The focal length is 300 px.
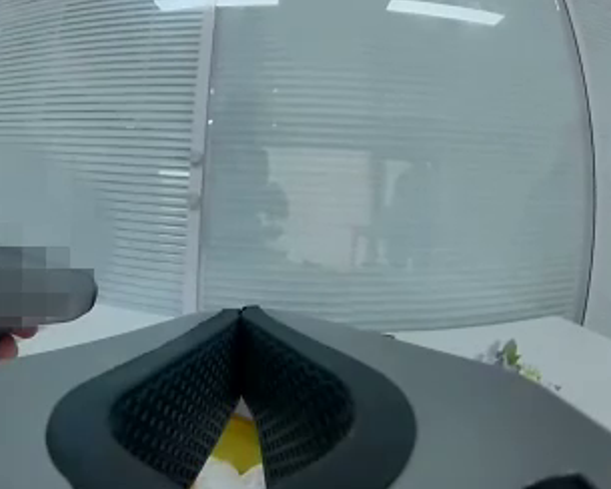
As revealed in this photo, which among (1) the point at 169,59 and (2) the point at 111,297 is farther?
(2) the point at 111,297

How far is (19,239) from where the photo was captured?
0.612 meters

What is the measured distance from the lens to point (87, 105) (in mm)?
574

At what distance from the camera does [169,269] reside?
65.1cm

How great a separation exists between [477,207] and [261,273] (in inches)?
19.89

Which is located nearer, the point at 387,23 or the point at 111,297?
the point at 387,23

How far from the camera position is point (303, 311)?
26.76 inches

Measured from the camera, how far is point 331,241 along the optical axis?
659 millimetres

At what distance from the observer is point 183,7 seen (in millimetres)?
545

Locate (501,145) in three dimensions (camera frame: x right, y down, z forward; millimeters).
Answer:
(472, -206, 644)

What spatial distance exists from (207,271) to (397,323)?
1.426 feet

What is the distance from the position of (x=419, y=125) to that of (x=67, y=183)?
0.859 m

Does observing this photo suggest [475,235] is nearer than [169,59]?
No

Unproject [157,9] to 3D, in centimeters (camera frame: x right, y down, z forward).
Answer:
(-36.4, -57.5, 54.1)

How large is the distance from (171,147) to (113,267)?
0.321 m

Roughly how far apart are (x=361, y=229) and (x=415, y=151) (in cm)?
20.8

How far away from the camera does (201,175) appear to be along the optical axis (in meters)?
0.610

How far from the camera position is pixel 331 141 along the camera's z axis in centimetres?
62.3

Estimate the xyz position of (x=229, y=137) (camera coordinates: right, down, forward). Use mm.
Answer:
(-163, -228, 609)

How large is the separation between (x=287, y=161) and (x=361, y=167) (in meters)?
0.160

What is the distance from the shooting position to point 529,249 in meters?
0.691
